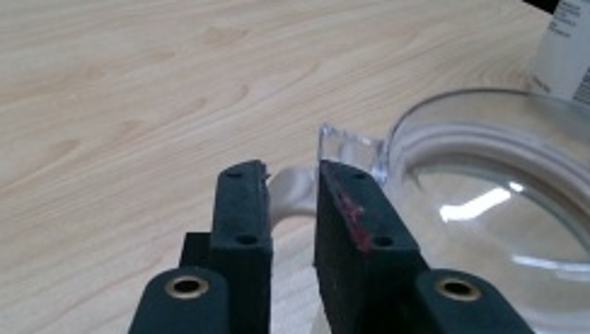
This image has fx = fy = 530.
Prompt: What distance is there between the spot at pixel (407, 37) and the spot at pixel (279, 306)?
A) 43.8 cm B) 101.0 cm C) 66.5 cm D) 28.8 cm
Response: D) 28.8 cm

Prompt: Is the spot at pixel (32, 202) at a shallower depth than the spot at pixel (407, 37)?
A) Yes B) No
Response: A) Yes

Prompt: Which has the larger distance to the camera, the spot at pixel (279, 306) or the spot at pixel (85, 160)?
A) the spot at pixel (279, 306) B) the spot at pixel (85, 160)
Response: B) the spot at pixel (85, 160)

